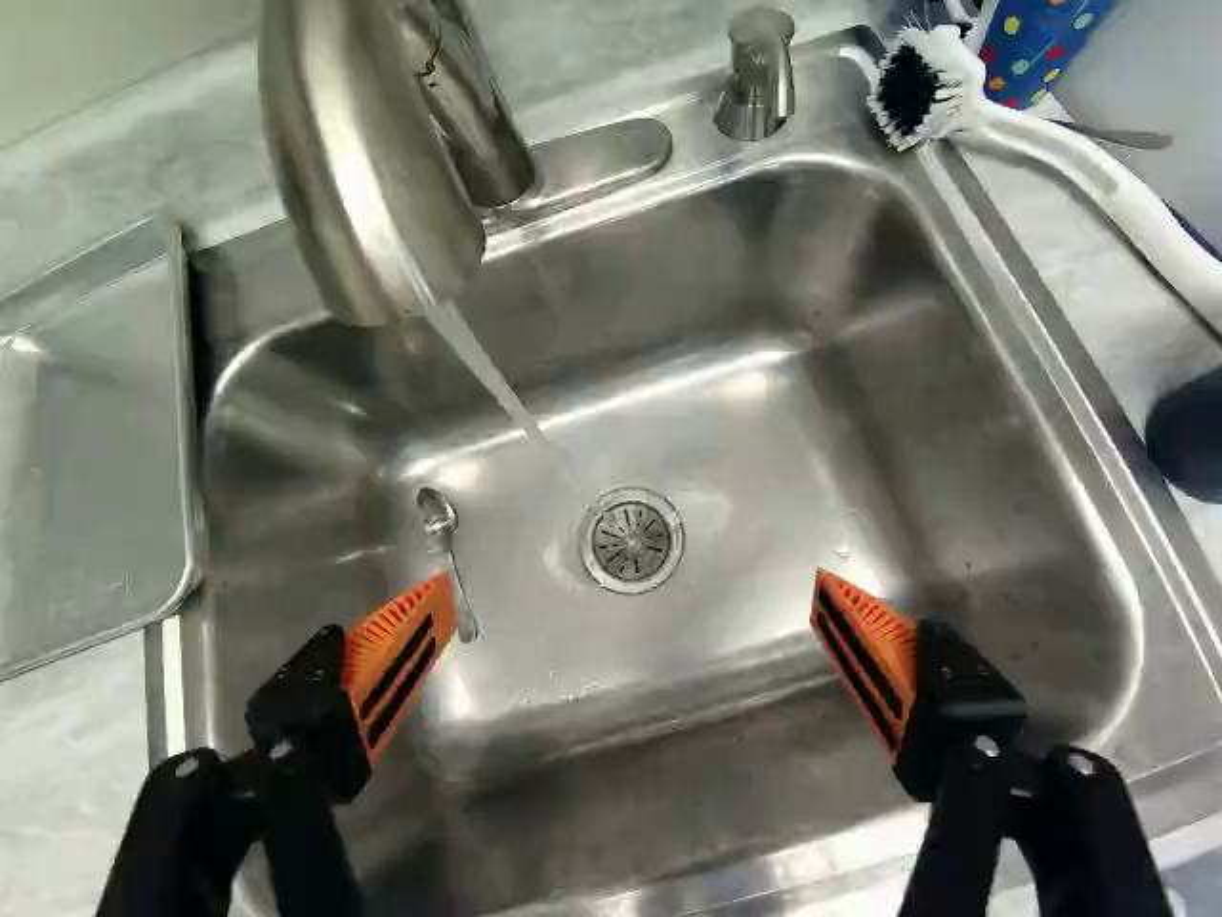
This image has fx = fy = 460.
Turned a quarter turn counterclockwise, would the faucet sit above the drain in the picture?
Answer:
no
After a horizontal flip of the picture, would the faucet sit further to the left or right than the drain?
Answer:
right
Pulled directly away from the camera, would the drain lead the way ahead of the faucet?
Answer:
yes
